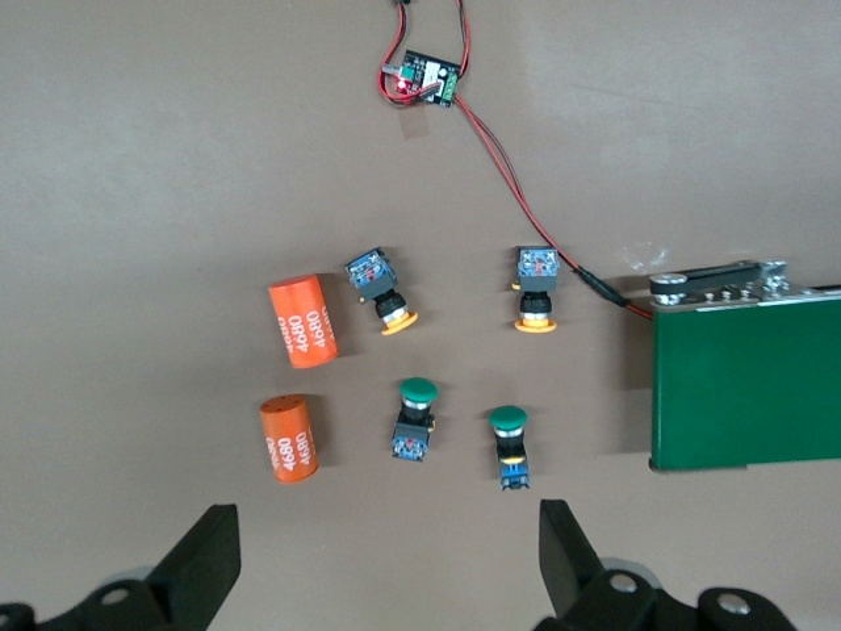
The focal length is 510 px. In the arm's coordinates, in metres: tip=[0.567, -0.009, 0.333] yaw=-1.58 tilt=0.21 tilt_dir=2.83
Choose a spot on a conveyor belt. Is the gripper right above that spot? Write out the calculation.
Conveyor belt: pixel (744, 376)
Where the gripper would land: (436, 281)
Offset right in the image: about 0.266 m
Offset up in the image: about -0.068 m
Image right, in the arm's axes = (cos(yaw), sin(yaw)) = (cos(-1.58), sin(-1.58)) = (-0.009, -1.000)
Image up, in the arm's axes = (-sin(yaw), cos(yaw)) = (1.000, -0.009)
Move = offset right * image right + offset up * image up = 0.266 * (-0.009, -1.000) + (-0.068) * (1.000, -0.009) = (-0.070, -0.265) m
New position = tip + move = (0.567, -0.009) + (-0.070, -0.265) = (0.497, -0.274) m
Length of the move = sqrt((-0.070)^2 + (-0.265)^2) = 0.274 m
Lined up (within 0.02 m)? 0.274 >= 0.02, so no
